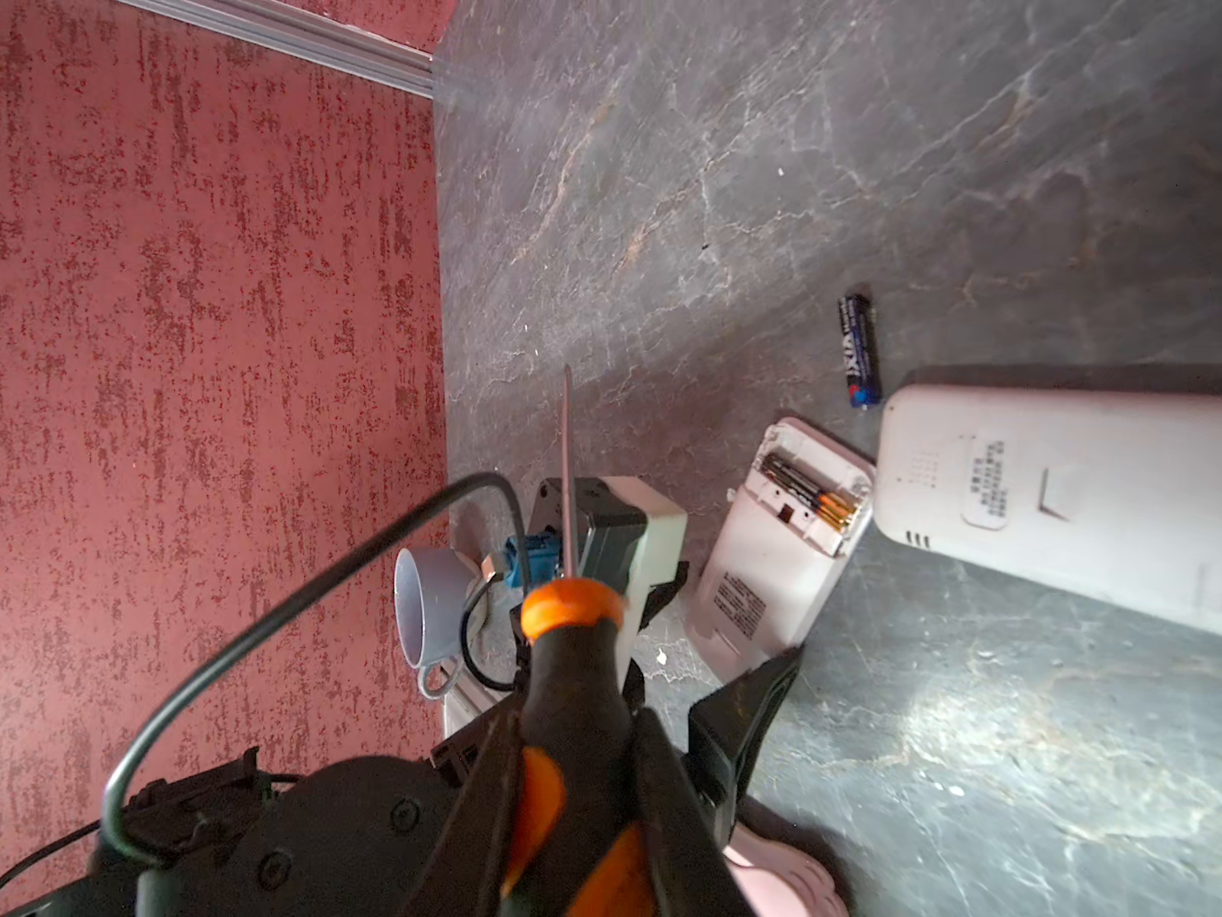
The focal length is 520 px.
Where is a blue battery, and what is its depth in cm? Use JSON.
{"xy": [861, 350], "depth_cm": 20.5}
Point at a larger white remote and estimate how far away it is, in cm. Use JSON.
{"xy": [1097, 508], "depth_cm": 14.1}
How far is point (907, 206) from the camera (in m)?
0.193
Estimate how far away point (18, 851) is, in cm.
50.2
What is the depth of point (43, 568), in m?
0.513
